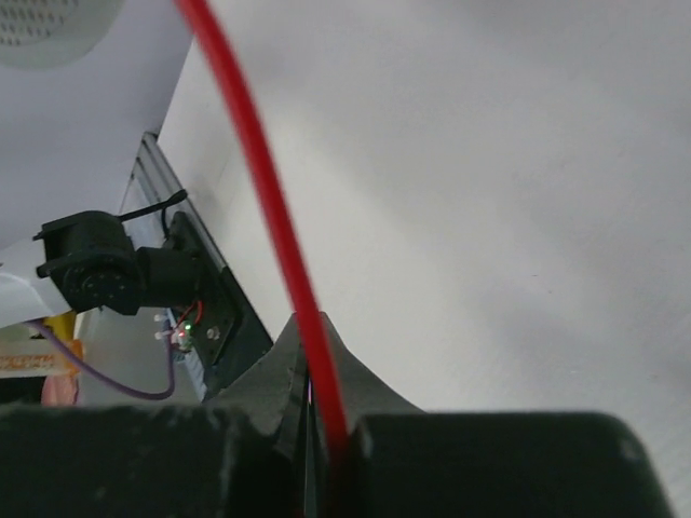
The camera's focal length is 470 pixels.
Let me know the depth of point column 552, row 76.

0.240m

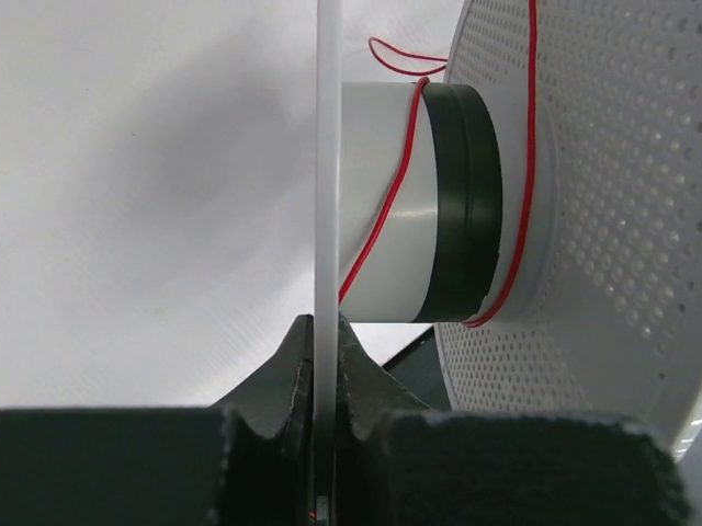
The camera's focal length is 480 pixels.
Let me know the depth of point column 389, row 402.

0.079m

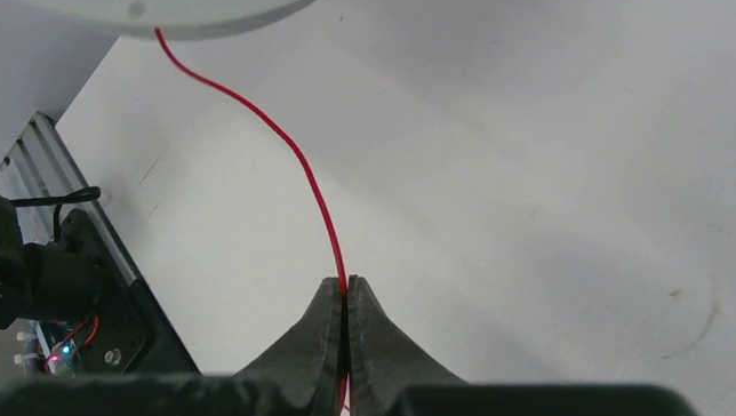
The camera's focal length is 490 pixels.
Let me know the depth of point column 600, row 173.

0.266m

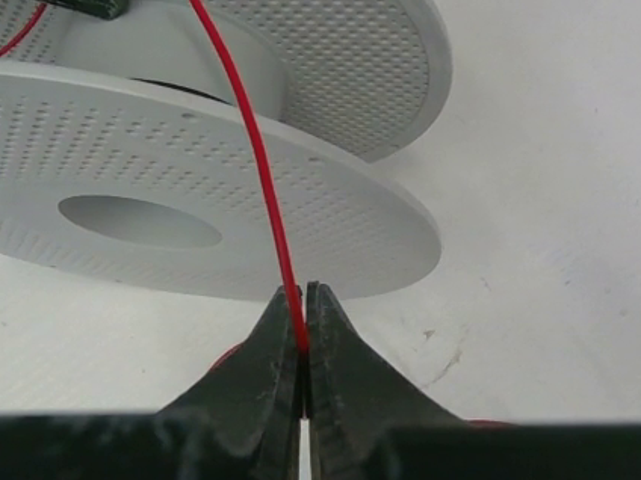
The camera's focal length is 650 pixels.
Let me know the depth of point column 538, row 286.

0.307m

